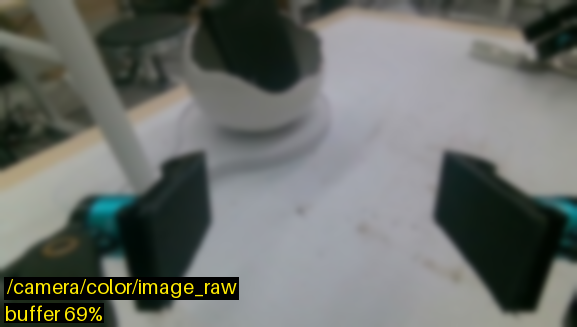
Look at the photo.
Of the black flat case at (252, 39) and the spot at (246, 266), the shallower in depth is the spot at (246, 266).
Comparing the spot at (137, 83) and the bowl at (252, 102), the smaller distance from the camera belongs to the bowl at (252, 102).
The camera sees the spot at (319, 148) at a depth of 12 inches.
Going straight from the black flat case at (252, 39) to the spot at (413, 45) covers 13 inches.
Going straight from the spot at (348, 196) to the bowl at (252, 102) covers 4 inches.
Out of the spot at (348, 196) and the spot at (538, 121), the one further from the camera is the spot at (538, 121).
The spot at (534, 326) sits 7 inches from the camera.
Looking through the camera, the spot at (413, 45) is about 20 inches away.
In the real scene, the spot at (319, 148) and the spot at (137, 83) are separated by 75 inches, point to point.
